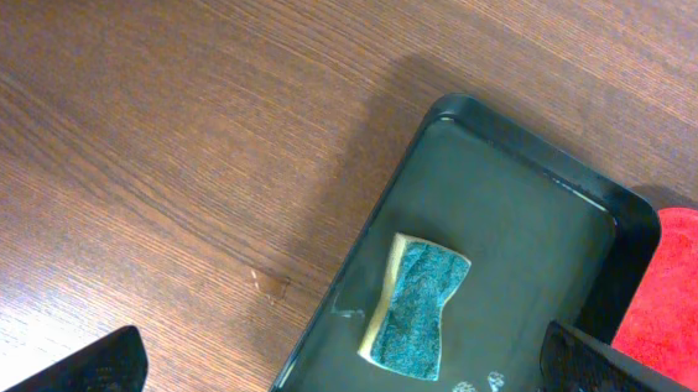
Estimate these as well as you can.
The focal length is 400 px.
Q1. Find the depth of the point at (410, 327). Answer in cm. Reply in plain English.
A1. From where the picture was taken, the point at (410, 327) is about 27.1 cm away.

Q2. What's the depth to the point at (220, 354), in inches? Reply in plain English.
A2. Along the camera's viewing axis, the point at (220, 354) is 11.4 in out.

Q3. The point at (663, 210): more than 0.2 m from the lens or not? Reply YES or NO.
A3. YES

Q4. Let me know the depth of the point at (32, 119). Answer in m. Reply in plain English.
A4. The camera is separated from the point at (32, 119) by 0.299 m.

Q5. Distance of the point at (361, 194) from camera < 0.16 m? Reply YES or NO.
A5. NO

